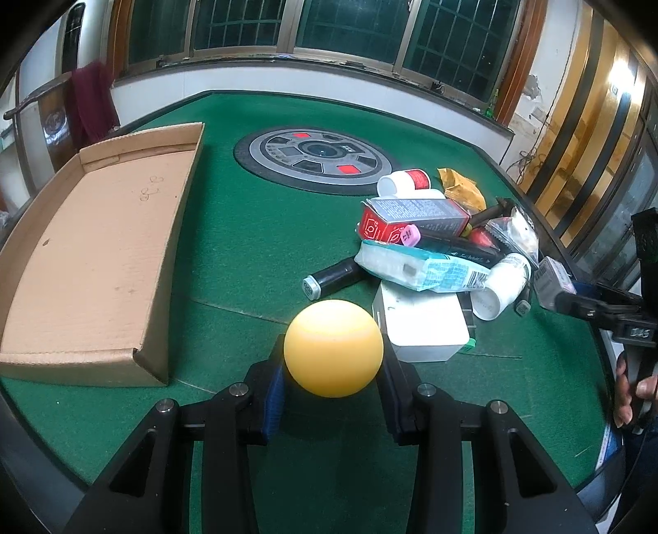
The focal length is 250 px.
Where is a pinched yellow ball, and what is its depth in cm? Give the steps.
Position in the image: (333, 347)
Endpoints: (317, 396), (349, 301)
Apparent size = √((349 - 317)² + (396 - 301)²) = 100 px
Real size ≈ 4.0 cm
Distance from the camera = focal length × real size / apparent size = 250 × 4.0 / 100 = 10.0 cm
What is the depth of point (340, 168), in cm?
27.3
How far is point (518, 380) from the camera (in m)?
0.13
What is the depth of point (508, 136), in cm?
104.3
